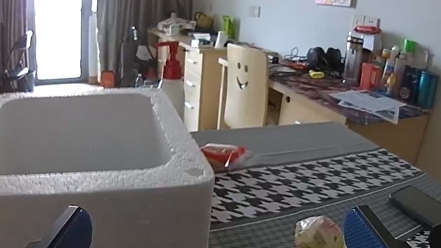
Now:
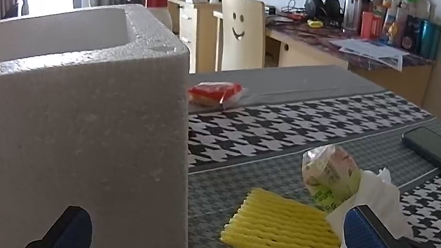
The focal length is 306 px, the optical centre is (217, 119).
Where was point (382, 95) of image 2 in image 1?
[375, 153]
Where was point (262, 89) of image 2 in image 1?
[264, 150]
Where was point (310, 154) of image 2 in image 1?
[302, 224]
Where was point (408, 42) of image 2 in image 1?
[406, 92]
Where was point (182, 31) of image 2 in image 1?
[187, 74]
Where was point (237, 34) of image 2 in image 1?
[241, 83]
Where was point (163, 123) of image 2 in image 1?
[194, 223]
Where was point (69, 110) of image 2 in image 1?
[128, 216]
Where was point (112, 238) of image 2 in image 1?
out of view
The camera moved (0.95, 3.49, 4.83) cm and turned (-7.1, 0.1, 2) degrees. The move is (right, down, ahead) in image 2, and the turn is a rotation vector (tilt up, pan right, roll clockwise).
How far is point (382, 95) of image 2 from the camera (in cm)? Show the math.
In image 1: (375, 153)
Lens distortion: too large to triangulate
Depth by eye ≈ 55.0 cm
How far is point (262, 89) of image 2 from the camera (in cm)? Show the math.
In image 1: (264, 150)
Lens distortion: small
With the camera's turn undone = (264, 150) rotated by (7.1, -0.1, -2) degrees = (264, 110)
Disparity in y = 110 - 89 = 21 px
Pixels from centre = 110 - 119 = -9 px
Depth = (focal length · move down - pixels from centre · move ahead) / disparity = (306 · 3.49 - (-9) · 4.83) / 21 = (1067.94 - (-43.47)) / 21 = 1111.41 / 21 = 52.9 cm
